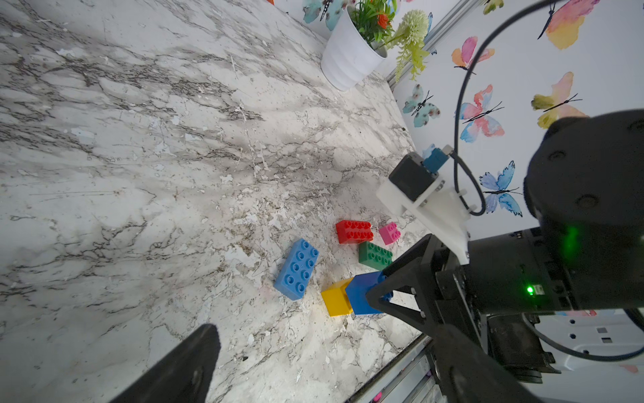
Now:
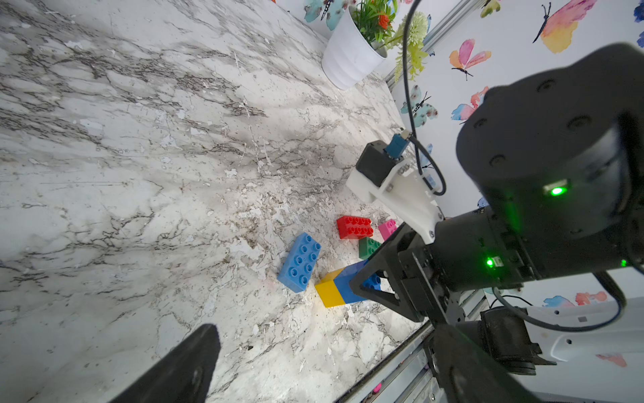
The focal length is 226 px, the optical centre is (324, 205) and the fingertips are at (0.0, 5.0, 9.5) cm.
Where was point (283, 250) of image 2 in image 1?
[280, 257]
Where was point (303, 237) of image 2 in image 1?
[300, 244]
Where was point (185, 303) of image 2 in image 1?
[178, 314]
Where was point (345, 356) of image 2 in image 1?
[344, 365]
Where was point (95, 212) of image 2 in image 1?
[86, 223]
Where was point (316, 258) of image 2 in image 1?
[314, 264]
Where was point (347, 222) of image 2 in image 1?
[346, 226]
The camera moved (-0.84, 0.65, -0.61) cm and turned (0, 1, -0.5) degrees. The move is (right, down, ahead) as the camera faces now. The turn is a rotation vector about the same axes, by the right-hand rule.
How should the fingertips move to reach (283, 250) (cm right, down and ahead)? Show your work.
Match in image 1: (280, 257)
Lens distortion: small
With the camera's turn undone = (280, 257) rotated by (0, -1, 0.5) degrees = (275, 257)
Disparity in x = 275 - 283 = -8 px, too small to triangulate
Depth ≈ 29.1 cm
Right of the camera ≈ -5.3 cm
Down from the camera ≈ 5.4 cm
From the fingertips = (right, down, depth) - fingertips = (-5.3, 5.4, 29.1) - (0.0, 5.0, 9.5) = (-5.3, 0.4, 19.6) cm
Between the fingers? no
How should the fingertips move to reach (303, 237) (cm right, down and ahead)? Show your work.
Match in image 1: (300, 244)
Lens distortion: small
With the camera's turn undone = (300, 244) rotated by (0, -1, 0.5) degrees = (296, 244)
Disparity in x = 296 - 303 = -7 px, too small to triangulate
Depth ≈ 29.1 cm
Right of the camera ≈ -2.8 cm
Down from the camera ≈ 3.9 cm
From the fingertips = (right, down, depth) - fingertips = (-2.8, 3.9, 29.1) - (0.0, 5.0, 9.5) = (-2.8, -1.1, 19.6) cm
Between the fingers? no
